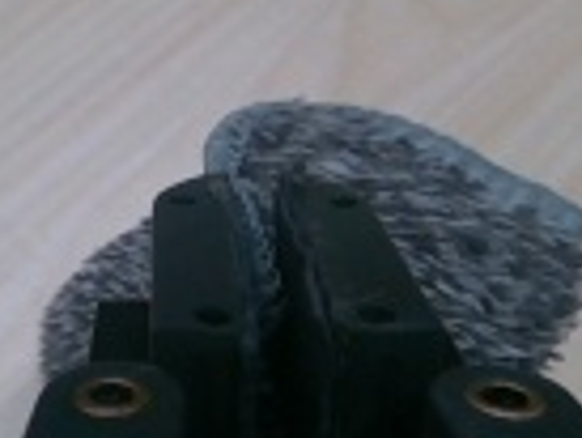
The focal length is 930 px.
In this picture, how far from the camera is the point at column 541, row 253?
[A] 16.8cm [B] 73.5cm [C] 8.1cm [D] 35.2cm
[A] 16.8cm
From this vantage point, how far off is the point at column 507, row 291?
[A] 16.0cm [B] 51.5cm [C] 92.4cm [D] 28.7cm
[A] 16.0cm
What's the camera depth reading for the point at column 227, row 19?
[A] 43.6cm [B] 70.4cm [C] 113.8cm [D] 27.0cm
[D] 27.0cm
